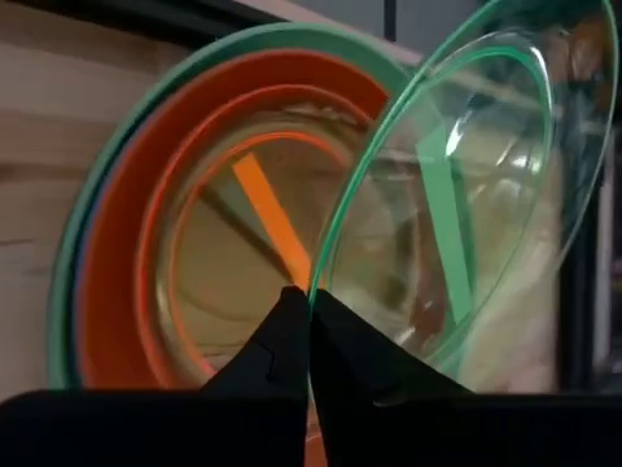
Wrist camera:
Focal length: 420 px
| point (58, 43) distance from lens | 0.144 m |
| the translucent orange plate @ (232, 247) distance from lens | 0.185 m |
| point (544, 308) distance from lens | 0.494 m |
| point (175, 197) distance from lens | 0.157 m |
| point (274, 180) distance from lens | 0.187 m |
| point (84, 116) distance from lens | 0.152 m |
